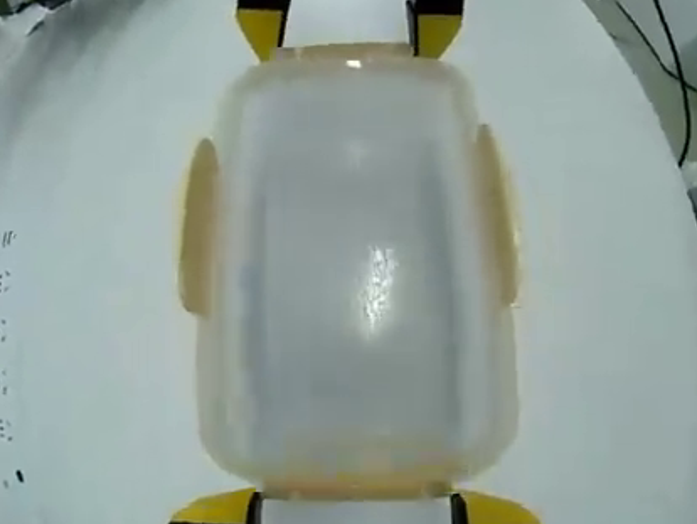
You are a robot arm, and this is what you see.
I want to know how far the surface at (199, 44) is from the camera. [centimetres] 25.1 cm
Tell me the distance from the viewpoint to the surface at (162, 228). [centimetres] 20.3 cm
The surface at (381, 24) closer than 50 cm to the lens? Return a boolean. true
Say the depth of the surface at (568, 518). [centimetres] 14.4 cm
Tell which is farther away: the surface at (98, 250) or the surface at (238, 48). the surface at (238, 48)
